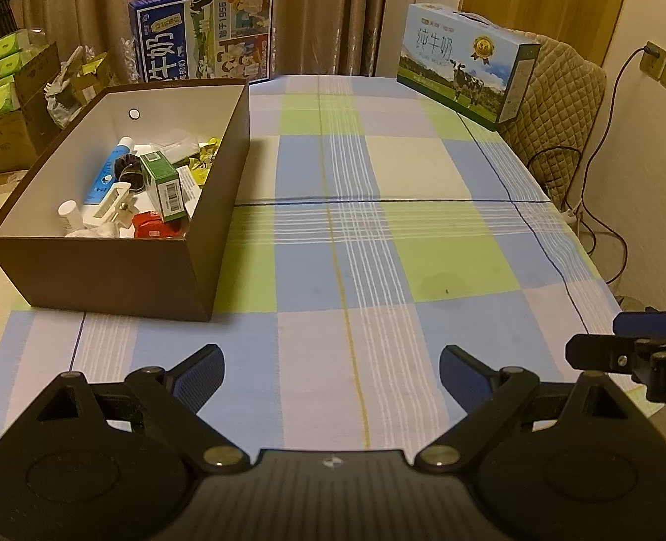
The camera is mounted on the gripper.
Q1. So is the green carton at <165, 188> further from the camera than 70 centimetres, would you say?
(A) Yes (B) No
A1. (B)

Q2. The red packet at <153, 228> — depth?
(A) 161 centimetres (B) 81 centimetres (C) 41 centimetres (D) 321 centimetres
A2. (C)

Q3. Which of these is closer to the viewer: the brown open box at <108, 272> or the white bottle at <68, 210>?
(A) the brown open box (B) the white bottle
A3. (A)

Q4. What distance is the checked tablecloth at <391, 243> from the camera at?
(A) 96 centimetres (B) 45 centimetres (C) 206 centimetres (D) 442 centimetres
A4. (B)

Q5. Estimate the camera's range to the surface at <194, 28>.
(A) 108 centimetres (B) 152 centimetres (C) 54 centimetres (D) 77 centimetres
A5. (C)

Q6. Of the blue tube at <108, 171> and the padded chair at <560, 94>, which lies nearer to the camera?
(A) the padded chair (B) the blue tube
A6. (B)

